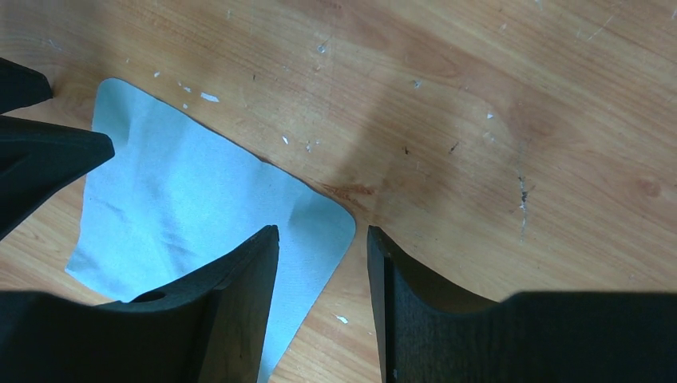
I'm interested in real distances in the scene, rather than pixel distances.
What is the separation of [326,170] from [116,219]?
124 mm

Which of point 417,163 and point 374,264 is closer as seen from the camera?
point 374,264

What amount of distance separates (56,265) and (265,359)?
5.58 inches

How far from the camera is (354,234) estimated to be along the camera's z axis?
15.9 cm

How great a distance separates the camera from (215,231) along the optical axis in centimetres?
17.5

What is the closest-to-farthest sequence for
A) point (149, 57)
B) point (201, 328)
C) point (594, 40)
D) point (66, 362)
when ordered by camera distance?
point (66, 362)
point (201, 328)
point (594, 40)
point (149, 57)

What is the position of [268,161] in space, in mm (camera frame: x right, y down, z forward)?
(-30, -13, 155)

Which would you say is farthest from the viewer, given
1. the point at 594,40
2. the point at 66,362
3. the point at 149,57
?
the point at 149,57

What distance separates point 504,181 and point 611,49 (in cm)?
5.5

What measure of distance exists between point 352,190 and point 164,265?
4.63 inches

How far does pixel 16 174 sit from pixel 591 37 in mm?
206

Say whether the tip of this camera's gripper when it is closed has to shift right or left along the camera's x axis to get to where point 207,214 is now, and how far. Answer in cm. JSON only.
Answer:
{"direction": "left", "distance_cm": 5.8}

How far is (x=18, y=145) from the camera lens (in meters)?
0.12

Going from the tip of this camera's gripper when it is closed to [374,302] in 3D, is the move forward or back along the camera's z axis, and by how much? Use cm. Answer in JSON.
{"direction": "back", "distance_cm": 3.4}

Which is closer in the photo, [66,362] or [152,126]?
[66,362]

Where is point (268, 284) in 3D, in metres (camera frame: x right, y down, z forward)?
(-0.024, 0.034, 0.124)

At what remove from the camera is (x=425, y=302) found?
0.07 metres

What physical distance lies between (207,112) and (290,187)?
0.164 ft

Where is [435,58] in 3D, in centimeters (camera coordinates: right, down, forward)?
(3.7, -4.8, 12.6)

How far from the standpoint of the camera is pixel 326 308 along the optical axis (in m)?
0.18

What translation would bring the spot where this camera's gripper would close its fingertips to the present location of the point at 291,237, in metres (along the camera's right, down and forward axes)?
(-0.015, 0.004, 0.017)

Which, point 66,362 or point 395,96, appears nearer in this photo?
point 66,362

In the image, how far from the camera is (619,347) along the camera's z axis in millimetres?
30

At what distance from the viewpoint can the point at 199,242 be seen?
179 millimetres

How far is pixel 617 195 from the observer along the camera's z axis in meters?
0.13

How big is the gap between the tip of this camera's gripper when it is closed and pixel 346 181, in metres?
0.03

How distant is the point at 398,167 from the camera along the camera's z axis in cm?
14.3
